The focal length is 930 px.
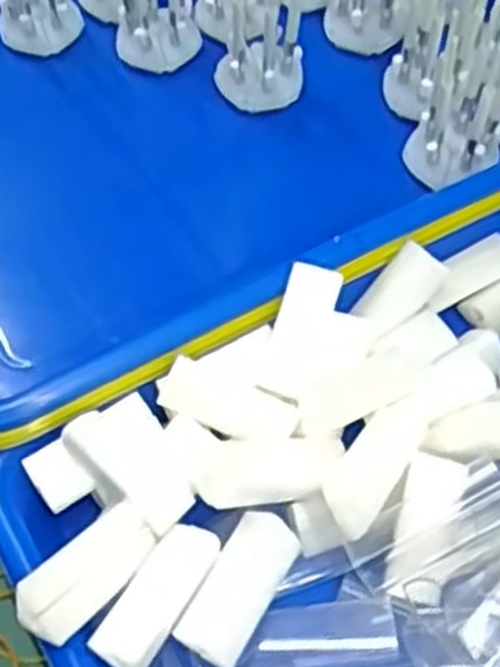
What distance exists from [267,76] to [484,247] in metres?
0.119

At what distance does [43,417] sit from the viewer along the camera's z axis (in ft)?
1.001

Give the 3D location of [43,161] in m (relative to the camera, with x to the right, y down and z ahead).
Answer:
(-0.093, -0.078, 0.419)

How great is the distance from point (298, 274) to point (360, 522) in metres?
0.090

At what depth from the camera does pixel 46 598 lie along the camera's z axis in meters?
0.267

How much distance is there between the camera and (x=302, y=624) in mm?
291

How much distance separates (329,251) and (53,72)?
0.186 meters

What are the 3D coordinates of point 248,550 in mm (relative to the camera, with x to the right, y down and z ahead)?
(-1, 67, 291)

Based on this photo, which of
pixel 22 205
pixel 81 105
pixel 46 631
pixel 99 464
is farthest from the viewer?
pixel 81 105

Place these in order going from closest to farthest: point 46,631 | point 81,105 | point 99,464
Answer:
point 46,631 → point 99,464 → point 81,105

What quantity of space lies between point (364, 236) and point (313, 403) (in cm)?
7.1

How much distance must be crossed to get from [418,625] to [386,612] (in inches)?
0.40

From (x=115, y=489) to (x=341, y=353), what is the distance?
8.9cm

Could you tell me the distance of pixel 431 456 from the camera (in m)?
0.301

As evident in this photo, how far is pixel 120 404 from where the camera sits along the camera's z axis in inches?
12.39

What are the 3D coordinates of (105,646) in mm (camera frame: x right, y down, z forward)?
(-42, 91, 271)

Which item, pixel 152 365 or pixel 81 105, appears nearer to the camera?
pixel 152 365

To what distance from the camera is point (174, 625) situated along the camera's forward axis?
10.97 inches

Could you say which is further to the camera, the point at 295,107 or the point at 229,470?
the point at 295,107

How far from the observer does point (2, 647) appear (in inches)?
12.03

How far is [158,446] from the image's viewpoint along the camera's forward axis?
0.308 meters

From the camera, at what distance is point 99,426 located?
0.304 metres
